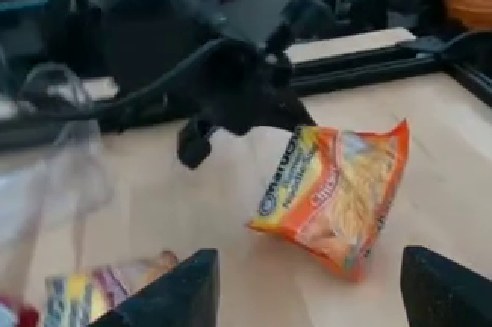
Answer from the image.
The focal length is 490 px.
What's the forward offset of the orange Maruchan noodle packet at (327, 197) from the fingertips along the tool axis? Around 274 mm to go.
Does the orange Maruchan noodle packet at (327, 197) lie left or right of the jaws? Confirmed: right.
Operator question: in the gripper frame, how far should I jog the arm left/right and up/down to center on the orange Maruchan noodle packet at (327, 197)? Shift 42 mm to the right and 96 mm down.
